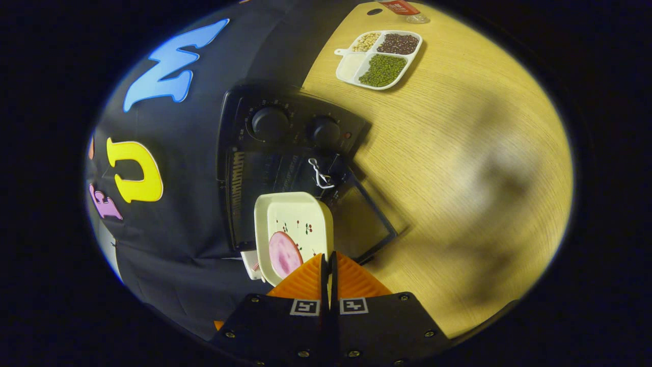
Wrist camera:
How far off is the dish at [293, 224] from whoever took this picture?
7.4 inches
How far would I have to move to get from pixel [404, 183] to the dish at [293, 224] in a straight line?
5.8 inches
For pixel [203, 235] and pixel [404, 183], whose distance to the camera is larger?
Pixel [203, 235]
